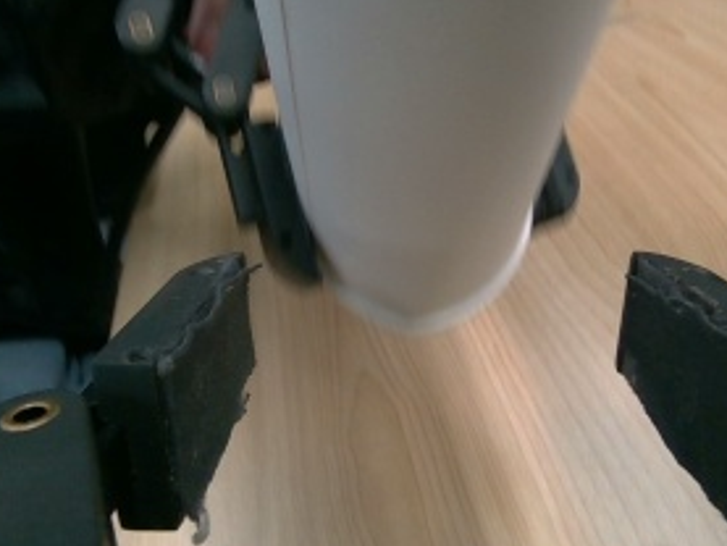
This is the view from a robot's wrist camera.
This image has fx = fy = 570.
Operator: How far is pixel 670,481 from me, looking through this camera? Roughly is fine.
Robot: 19 cm
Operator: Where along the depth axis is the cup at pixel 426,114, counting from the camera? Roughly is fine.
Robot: 8 cm
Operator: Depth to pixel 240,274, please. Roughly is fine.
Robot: 9 cm
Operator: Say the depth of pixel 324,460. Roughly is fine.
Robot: 23 cm
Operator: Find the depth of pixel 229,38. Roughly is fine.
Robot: 13 cm
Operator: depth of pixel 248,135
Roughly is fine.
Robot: 13 cm
